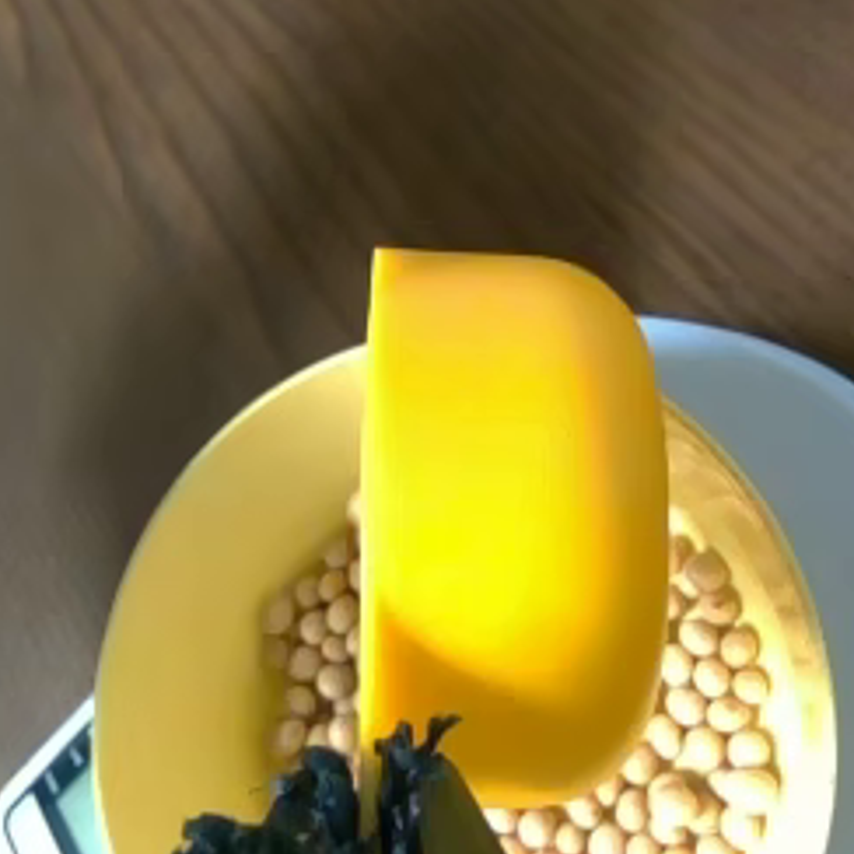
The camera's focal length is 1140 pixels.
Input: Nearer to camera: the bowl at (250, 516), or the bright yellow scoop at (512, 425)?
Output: bright yellow scoop
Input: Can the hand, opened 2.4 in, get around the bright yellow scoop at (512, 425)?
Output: yes
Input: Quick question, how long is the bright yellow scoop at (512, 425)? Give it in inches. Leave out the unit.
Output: 2.3
